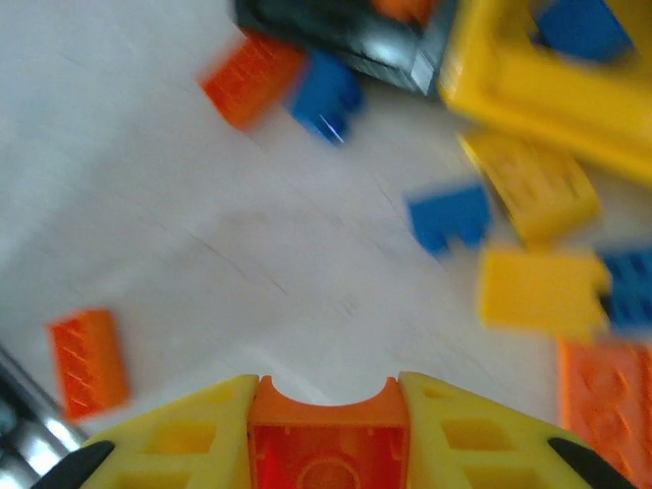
> Report the depth value at the orange-red brick @ (324, 452).
I'd say 0.076 metres.
> Depth of pixel (38, 212) from the viewer?
Approximately 0.294 metres.
> If you measured from the camera, how much farther would pixel (99, 232) be than pixel (502, 44)?
That's about 0.126 metres.
> is pixel (447, 374) further away than 0.1 metres from cam
True or false?
True
